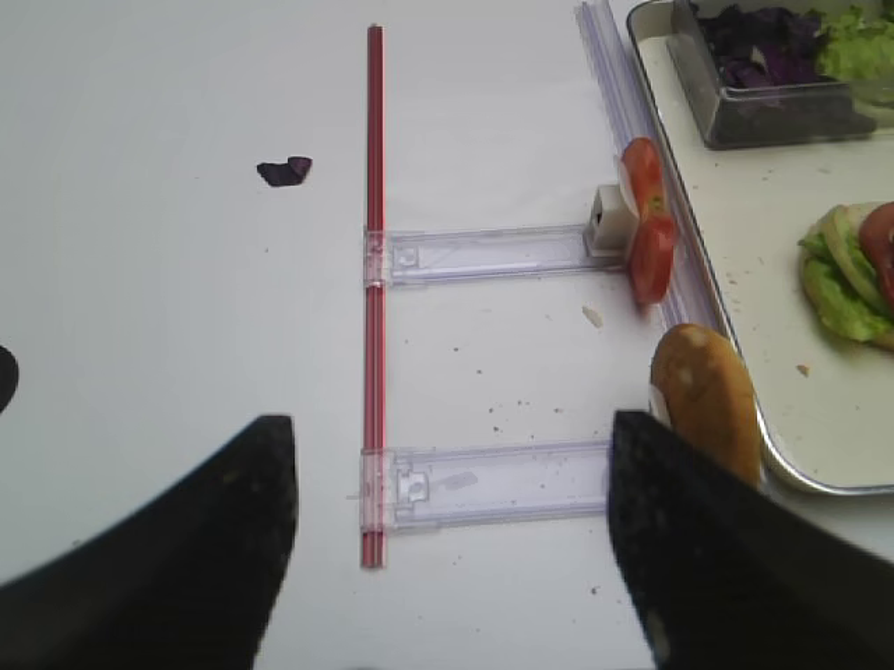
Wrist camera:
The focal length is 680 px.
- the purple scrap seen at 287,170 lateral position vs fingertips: 95 mm to the left.
